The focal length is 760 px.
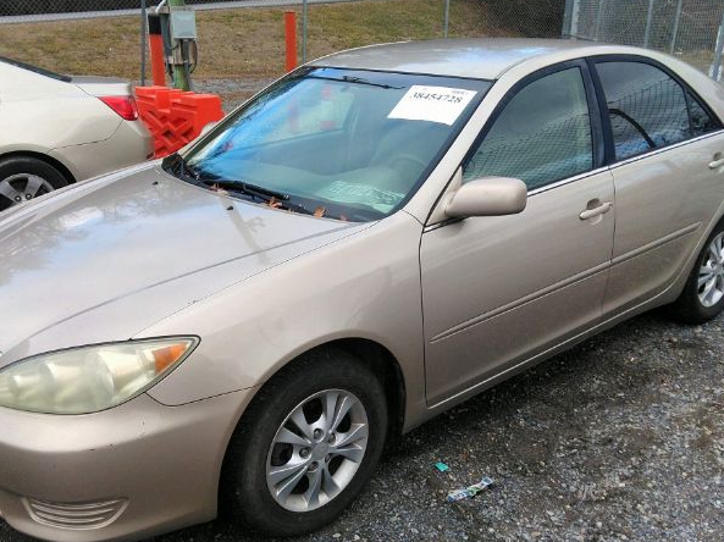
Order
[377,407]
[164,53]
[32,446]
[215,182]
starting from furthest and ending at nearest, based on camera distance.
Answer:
[164,53] → [215,182] → [377,407] → [32,446]

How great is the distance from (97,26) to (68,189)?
57.3 feet

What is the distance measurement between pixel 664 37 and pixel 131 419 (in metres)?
15.5

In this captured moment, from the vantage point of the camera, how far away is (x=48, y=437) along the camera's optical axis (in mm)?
2069

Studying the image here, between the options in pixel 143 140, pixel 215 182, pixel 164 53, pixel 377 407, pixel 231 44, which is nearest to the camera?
pixel 377 407

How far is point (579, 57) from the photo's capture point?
3.56 meters

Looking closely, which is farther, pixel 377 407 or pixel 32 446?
pixel 377 407

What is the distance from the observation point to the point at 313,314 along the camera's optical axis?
2.40 m

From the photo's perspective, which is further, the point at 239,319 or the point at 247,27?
the point at 247,27

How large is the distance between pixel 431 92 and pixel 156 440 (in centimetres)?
184

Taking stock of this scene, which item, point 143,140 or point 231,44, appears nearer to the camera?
point 143,140

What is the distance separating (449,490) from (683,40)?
13674 millimetres

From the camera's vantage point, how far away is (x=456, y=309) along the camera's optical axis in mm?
2823

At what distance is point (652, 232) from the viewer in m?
3.67

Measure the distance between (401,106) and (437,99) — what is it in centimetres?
16

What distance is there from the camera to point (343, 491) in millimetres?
2646

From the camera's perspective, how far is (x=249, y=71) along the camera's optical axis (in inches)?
677

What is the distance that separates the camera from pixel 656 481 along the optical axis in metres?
2.97

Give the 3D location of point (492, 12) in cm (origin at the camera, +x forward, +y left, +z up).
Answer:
(2126, -357, 705)

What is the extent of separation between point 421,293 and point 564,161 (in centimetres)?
107

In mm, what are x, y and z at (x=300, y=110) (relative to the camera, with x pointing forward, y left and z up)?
(3543, 284, 741)

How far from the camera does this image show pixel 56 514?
7.10 ft

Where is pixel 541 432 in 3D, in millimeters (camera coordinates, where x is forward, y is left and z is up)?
(3301, -785, -709)
